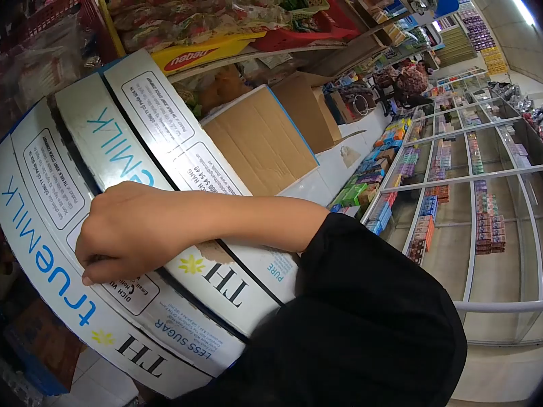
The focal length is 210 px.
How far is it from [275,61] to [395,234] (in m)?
1.47

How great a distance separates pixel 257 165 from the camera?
1.893 feet

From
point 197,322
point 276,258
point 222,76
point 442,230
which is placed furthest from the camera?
point 442,230

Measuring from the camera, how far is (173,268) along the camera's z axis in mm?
186

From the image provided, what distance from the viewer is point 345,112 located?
97.5 centimetres

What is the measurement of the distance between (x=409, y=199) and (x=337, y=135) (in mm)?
1278

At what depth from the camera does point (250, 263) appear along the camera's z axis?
24.6 centimetres

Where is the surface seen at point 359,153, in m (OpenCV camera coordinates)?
(0.928, -0.535, 2.047)

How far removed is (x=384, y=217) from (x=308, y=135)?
902 millimetres

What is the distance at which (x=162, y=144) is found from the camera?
0.19 meters

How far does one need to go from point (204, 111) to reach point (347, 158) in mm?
1651

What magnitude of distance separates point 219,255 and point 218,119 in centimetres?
44.6

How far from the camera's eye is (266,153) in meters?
0.57

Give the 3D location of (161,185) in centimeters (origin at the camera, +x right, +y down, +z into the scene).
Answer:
(-11.3, -1.9, 19.5)

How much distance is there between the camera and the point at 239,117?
1.793 ft

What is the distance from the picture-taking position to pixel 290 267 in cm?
27.6

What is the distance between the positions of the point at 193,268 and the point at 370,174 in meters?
1.77

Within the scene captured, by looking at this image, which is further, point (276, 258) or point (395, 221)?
point (395, 221)

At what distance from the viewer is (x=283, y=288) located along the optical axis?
0.887ft

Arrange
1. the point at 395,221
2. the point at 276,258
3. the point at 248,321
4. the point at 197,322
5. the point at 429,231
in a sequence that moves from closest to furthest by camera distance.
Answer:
the point at 197,322 < the point at 248,321 < the point at 276,258 < the point at 429,231 < the point at 395,221

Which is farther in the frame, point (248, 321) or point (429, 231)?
point (429, 231)

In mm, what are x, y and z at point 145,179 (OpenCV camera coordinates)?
(-127, -24, 185)

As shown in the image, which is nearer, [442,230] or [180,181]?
[180,181]
